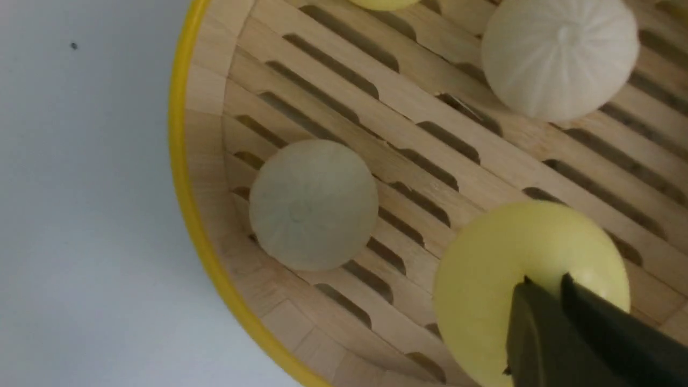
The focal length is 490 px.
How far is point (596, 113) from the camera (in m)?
0.19
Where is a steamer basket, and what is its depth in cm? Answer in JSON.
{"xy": [299, 69], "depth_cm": 21.8}
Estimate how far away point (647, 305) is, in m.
0.19
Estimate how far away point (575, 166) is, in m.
0.19
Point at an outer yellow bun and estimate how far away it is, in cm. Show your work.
Position in the image: (534, 239)
Opposite edges: (442, 335), (603, 232)
Apparent span = sqrt((603 - 442)**2 + (335 - 232)**2) = 191 px
Physical span ~ 4.7 cm
Depth = focal length * physical span / apparent span = 490 * 4.7 / 191 = 12.1 cm
